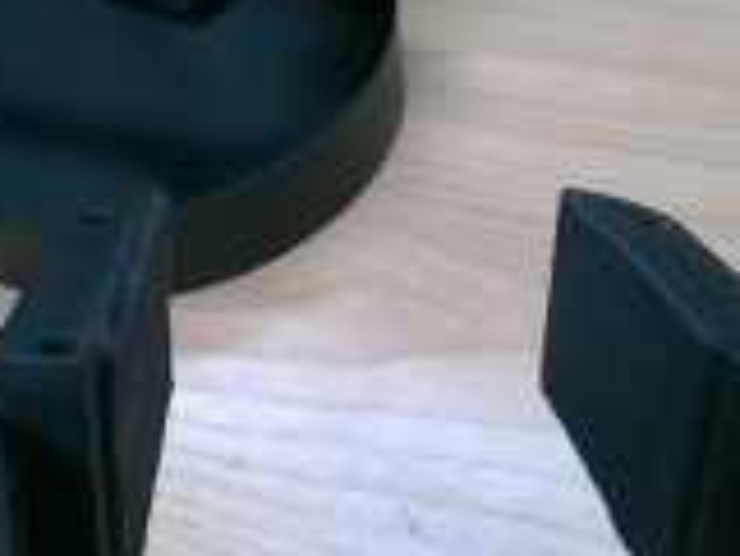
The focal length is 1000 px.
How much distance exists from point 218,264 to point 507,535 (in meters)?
0.10

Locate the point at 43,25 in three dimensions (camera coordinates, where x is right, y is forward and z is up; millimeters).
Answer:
(-114, 335, 88)

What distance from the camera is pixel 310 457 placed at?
0.22 meters

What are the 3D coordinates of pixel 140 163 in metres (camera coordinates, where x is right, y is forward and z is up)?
(-0.067, 0.286, 0.034)

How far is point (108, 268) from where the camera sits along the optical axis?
0.09 metres

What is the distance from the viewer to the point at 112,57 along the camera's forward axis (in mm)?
319

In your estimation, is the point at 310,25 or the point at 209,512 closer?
the point at 209,512

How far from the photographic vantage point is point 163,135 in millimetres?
291

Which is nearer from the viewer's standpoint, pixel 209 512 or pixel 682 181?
pixel 209 512

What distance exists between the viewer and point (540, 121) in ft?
0.92

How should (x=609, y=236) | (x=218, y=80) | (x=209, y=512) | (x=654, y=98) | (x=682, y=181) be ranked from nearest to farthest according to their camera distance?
(x=609, y=236), (x=209, y=512), (x=682, y=181), (x=654, y=98), (x=218, y=80)

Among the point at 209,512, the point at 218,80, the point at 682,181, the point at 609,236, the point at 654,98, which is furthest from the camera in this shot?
the point at 218,80

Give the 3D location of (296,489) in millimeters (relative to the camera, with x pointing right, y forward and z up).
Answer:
(-16, 216, -45)

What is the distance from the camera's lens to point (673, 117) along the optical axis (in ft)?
0.91

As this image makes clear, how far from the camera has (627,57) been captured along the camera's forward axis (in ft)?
0.97

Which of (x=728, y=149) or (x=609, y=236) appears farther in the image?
(x=728, y=149)

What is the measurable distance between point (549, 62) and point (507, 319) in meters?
0.10

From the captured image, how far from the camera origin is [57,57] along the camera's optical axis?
0.32 metres

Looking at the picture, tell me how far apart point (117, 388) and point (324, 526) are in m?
0.14

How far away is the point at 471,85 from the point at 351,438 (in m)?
0.12

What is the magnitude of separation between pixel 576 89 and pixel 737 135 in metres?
0.04

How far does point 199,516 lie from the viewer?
21.4cm
